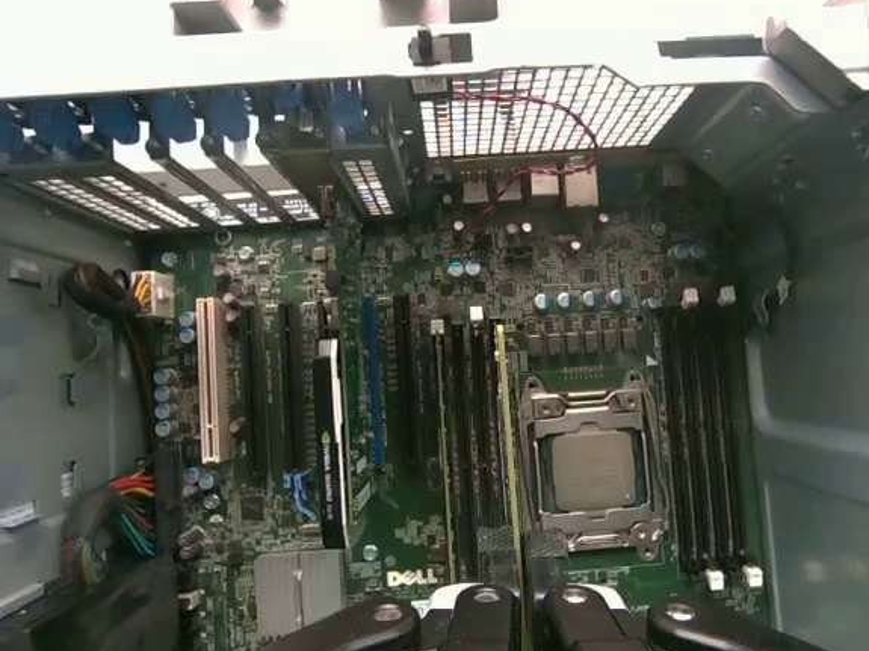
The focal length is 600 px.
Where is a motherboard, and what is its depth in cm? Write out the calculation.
Location: (469, 390)
Edges: (172, 447), (738, 390)
Span in the image = sqrt((738 - 172)^2 + (447 - 390)^2) = 569 px
True span ≈ 30.7 cm
Depth = focal length * true span / span in the image = 600 * 30.7 / 569 = 32.4 cm
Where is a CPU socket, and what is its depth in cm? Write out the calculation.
Location: (596, 470)
Edges: (584, 391), (603, 547)
Span in the image = sqrt((603 - 584)^2 + (547 - 391)^2) = 157 px
True span ≈ 8.3 cm
Depth = focal length * true span / span in the image = 600 * 8.3 / 157 = 31.7 cm
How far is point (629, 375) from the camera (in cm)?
32.8
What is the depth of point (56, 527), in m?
0.25
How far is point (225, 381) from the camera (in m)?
0.32
